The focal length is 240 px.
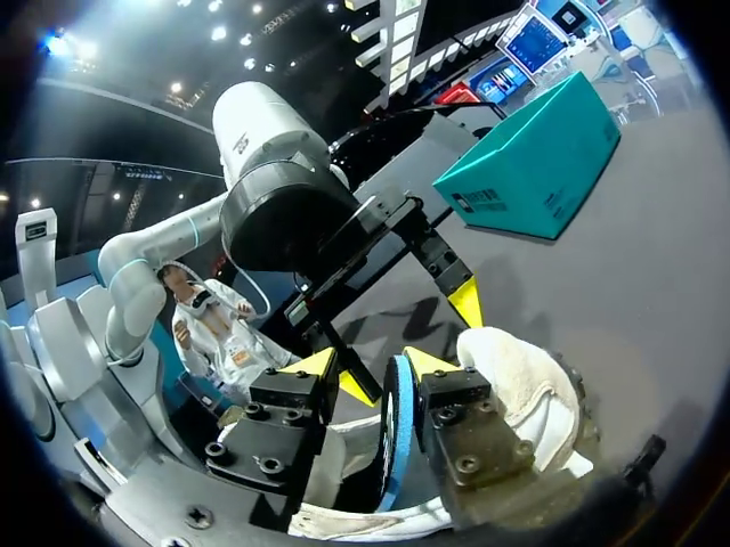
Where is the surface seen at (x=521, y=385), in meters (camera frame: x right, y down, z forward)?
(0.054, 0.044, 0.066)

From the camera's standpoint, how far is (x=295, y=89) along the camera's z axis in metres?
3.85

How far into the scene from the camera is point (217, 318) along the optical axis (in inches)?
42.52

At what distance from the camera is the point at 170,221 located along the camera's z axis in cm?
42.2

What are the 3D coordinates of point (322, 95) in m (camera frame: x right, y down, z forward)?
(-1.042, -3.638, 4.259)

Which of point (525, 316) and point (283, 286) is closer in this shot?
point (525, 316)

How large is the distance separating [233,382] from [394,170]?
7.571 feet

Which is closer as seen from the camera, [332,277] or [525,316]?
[332,277]

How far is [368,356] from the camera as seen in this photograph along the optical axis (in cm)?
43.8

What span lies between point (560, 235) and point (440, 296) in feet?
0.76

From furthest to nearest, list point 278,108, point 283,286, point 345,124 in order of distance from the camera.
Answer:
1. point 345,124
2. point 283,286
3. point 278,108

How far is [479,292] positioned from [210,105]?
5.23 m

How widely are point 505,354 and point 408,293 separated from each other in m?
0.48

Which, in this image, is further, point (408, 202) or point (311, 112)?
point (311, 112)

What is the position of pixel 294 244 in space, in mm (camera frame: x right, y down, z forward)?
(-46, -11, 144)

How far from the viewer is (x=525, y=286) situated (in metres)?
0.25

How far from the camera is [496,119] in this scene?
2201 mm

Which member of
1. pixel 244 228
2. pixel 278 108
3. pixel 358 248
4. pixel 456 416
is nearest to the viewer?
pixel 456 416

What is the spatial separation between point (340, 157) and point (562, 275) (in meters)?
2.58

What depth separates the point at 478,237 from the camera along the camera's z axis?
0.48 meters

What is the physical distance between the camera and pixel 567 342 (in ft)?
0.47

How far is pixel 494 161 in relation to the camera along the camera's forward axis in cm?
25.3

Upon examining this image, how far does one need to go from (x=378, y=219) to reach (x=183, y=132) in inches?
203.54
